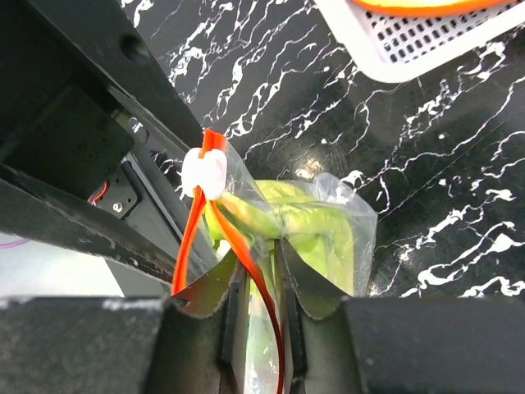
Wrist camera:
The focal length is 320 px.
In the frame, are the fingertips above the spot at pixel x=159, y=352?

yes

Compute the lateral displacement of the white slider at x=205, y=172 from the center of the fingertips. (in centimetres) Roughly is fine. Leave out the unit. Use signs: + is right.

-2

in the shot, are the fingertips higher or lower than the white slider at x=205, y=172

lower

